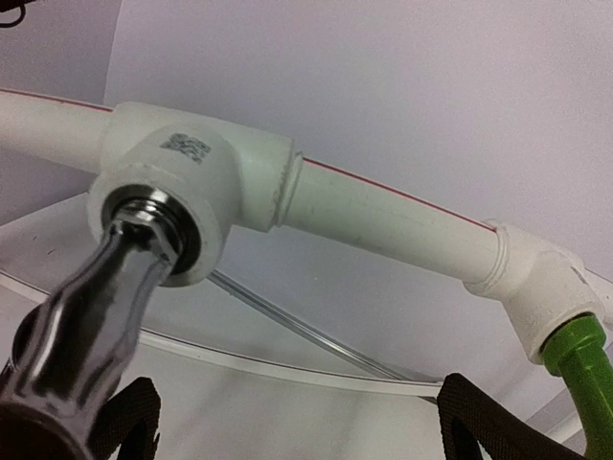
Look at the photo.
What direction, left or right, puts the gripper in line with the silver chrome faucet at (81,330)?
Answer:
left
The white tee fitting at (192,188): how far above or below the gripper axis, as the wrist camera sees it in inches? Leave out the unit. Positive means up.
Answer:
2.5
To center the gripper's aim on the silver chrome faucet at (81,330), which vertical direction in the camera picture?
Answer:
up
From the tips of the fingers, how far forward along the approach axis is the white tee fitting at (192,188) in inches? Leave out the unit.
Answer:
0.2
